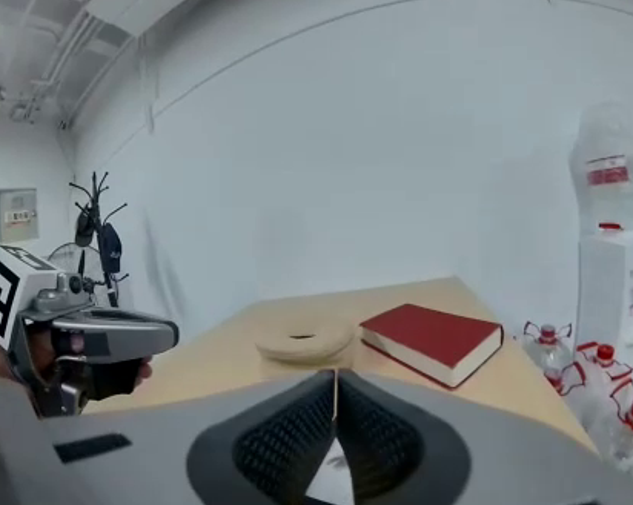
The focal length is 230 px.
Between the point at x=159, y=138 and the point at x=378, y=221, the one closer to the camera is the point at x=378, y=221.
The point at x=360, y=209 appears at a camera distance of 1021 millimeters.
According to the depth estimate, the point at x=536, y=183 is 732 millimeters from the camera.
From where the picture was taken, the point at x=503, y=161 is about 777 millimeters away.
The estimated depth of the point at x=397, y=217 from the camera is 970 millimeters.
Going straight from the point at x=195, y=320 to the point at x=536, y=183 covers 2068 millimeters.
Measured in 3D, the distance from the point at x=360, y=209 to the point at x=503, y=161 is 671 millimeters.
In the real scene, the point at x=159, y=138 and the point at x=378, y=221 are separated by 1630 millimeters, point to point.
